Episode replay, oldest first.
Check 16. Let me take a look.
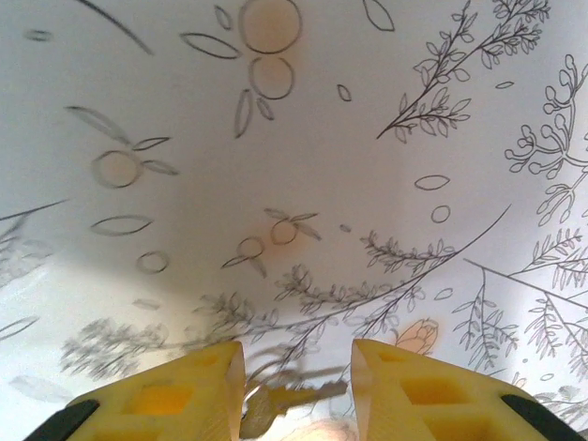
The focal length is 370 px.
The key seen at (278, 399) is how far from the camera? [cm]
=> The key seen at (278, 399) sits about 11.4 cm away.
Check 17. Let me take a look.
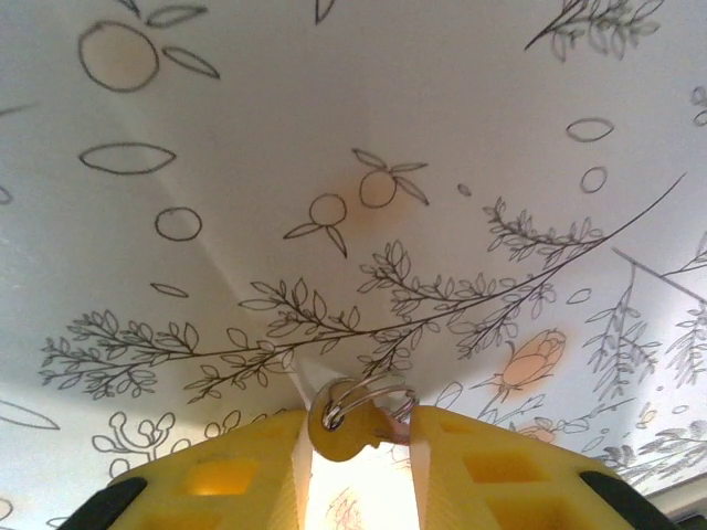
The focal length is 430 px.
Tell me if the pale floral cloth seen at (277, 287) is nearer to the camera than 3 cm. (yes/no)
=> No
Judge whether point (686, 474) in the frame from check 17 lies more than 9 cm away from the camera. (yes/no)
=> Yes
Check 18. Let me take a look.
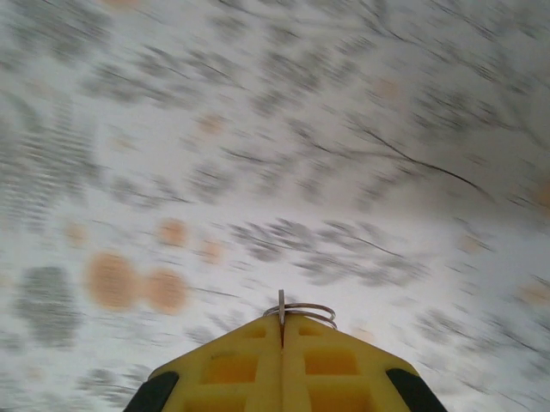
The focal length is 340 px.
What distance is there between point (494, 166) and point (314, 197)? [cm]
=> It's about 8.9 cm.
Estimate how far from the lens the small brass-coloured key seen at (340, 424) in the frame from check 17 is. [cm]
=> 9.0 cm or so.
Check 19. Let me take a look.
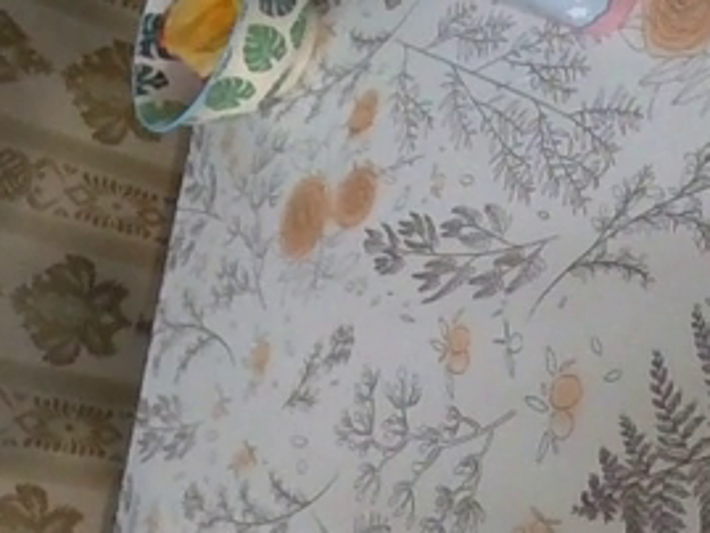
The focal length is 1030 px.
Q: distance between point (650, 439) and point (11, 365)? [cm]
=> I'd say 44.5 cm.
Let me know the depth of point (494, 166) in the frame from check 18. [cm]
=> It's roughly 16.1 cm from the lens.
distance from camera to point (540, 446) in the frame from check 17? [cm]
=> Roughly 7.1 cm.
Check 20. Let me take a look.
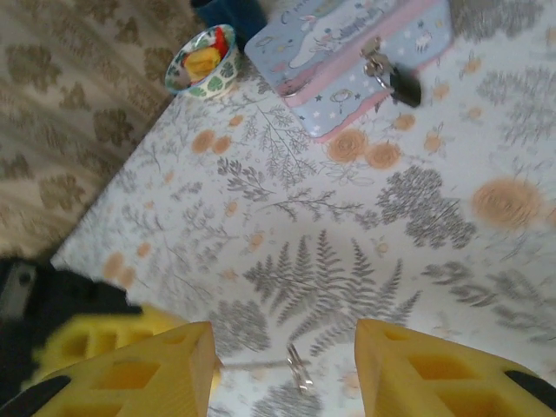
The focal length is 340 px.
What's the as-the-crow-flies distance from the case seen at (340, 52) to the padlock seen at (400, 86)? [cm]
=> Just about 6.6 cm.
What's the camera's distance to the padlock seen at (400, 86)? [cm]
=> The camera is 31.0 cm from the padlock seen at (400, 86).
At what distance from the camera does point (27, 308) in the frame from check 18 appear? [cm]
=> It's about 24.0 cm away.
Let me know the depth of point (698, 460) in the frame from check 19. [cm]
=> 26.9 cm, roughly.
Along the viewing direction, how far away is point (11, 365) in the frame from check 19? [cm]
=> Around 62.6 cm.
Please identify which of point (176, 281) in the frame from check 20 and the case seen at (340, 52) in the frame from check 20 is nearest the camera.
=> That would be the case seen at (340, 52) in the frame from check 20.
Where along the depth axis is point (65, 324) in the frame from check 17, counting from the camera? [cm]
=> About 6.5 cm from the camera.
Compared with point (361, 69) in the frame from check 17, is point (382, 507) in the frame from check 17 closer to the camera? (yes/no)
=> No
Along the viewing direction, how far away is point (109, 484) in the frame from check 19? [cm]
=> Roughly 65.2 cm from the viewpoint.
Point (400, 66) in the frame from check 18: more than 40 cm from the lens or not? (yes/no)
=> No
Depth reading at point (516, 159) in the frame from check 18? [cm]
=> Its depth is about 15.8 cm.
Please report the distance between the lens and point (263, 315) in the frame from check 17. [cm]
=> 7.6 cm or so.
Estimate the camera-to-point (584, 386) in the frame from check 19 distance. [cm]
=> That's 31.0 cm.
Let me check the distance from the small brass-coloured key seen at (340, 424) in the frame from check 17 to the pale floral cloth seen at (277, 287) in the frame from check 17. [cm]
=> approx 3.5 cm
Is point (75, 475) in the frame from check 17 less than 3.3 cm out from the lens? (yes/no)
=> No
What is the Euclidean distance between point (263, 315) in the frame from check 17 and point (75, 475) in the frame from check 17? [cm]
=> approx 4.6 cm
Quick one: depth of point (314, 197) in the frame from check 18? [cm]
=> Around 18.3 cm.
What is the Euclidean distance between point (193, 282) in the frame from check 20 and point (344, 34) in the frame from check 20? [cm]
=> Roughly 28.2 cm in a straight line.
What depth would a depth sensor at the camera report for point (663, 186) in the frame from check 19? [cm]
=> Its depth is about 30.4 cm.
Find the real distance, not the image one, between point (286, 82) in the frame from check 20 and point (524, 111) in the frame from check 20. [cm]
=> ~19.7 cm
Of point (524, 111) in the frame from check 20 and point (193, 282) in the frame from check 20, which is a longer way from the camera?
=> Point (193, 282) in the frame from check 20 sits farther back.
